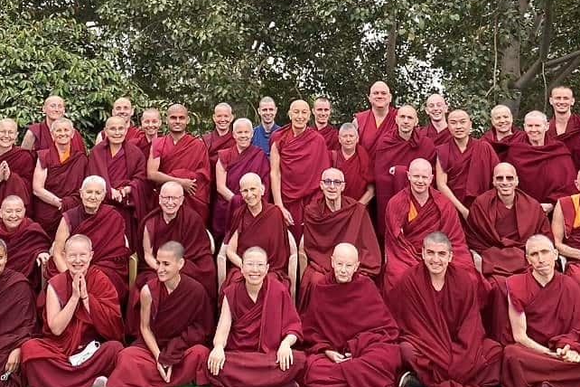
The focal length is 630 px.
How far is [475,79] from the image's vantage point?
9536 millimetres

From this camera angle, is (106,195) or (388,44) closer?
(106,195)

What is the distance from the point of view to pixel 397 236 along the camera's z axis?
5.09m

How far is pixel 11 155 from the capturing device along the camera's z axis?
225 inches

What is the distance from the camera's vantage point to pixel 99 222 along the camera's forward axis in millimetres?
5028

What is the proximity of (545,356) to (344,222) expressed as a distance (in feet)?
5.89

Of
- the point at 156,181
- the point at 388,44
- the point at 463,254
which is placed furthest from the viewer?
the point at 388,44

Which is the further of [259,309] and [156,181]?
[156,181]

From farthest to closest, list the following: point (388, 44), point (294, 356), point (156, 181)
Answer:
1. point (388, 44)
2. point (156, 181)
3. point (294, 356)

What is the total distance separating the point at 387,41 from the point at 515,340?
8.00m

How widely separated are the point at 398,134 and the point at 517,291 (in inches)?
77.9

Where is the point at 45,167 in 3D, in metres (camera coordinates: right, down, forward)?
(-2.15, -0.23, 5.61)

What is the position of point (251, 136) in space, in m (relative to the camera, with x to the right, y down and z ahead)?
(-0.36, -0.54, 5.99)

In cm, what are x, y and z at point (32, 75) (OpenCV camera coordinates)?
(-370, -169, 914)

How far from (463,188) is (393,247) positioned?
102cm

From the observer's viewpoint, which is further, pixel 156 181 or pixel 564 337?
pixel 156 181

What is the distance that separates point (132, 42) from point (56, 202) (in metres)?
5.38

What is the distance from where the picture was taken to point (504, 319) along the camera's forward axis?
175 inches

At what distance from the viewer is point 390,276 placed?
16.2 feet

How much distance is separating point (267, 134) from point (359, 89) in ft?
16.9

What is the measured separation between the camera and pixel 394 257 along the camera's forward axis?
5.06m

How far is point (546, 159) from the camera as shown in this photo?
5692 mm

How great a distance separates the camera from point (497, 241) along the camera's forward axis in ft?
17.0
